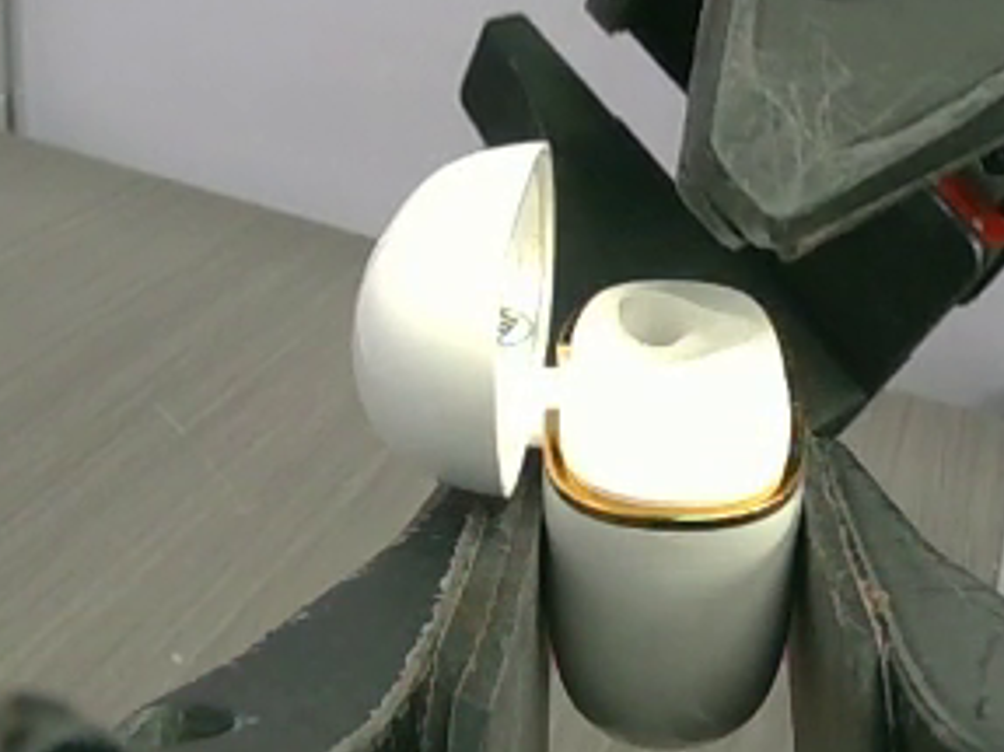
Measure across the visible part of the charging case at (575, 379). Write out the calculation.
Actual size ≈ 5.1 cm
Endpoints: (431, 181), (779, 659)
Size in the image = √((779 − 431)² + (659 − 181)²) = 591 px
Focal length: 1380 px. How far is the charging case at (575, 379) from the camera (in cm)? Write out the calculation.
Depth = focal length × actual size ÷ size in the image = 1380 × 5.1 ÷ 591 = 11.9 cm
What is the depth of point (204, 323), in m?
0.73
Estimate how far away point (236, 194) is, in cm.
91.9
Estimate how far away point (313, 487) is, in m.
0.61
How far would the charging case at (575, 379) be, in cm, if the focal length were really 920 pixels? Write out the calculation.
Depth = focal length × actual size ÷ size in the image = 920 × 5.1 ÷ 591 = 7.9 cm
